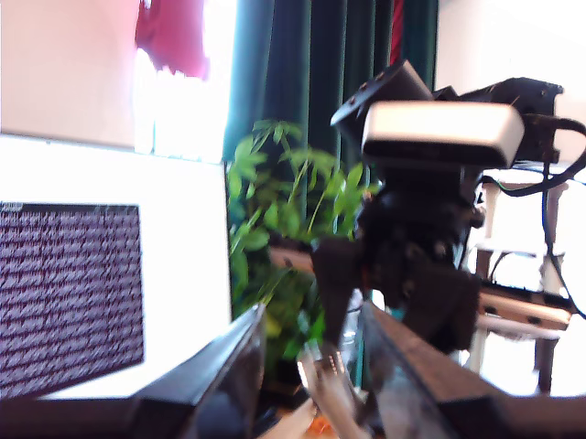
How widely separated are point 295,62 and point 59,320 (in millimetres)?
1273

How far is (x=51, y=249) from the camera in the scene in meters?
0.45

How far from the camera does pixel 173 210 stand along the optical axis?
58.4cm

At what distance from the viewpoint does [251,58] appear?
1.34 m

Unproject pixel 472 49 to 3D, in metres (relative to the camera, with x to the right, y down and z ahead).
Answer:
(0.895, -0.951, 2.215)

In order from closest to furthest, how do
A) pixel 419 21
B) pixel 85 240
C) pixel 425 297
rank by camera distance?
pixel 425 297 → pixel 85 240 → pixel 419 21

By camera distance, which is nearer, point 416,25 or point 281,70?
point 281,70

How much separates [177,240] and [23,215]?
0.645 feet

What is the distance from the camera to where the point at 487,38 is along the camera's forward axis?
2.18 meters

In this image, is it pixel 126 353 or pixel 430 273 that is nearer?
pixel 430 273

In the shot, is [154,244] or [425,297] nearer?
[425,297]

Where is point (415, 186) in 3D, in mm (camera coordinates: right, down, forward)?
(69, -26, 257)

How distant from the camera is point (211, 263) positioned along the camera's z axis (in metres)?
0.64

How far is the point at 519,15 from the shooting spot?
6.938 feet

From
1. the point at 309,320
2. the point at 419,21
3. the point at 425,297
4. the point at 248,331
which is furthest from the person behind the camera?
the point at 419,21

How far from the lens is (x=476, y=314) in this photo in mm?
212

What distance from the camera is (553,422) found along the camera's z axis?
5.2 centimetres

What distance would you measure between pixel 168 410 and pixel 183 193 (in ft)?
1.84

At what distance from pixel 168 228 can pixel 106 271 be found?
0.11m

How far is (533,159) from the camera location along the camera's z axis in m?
0.30

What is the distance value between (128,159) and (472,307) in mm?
461

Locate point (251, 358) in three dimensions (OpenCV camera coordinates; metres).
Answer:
(-0.014, 0.034, 0.108)

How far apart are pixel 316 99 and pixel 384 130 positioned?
159.5cm
